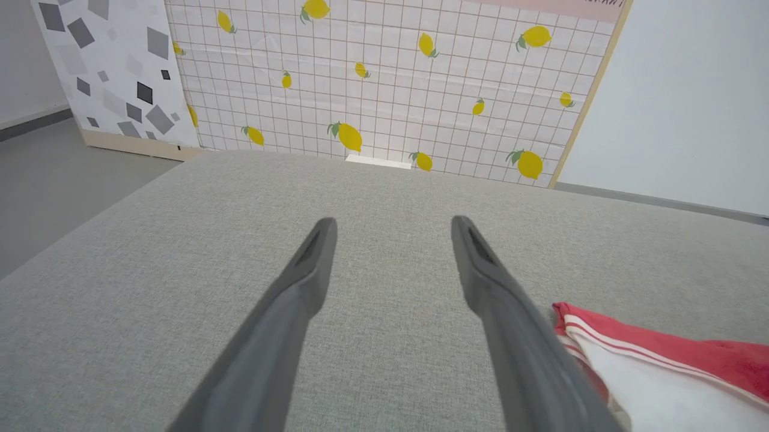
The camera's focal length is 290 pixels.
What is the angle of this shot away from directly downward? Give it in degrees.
53

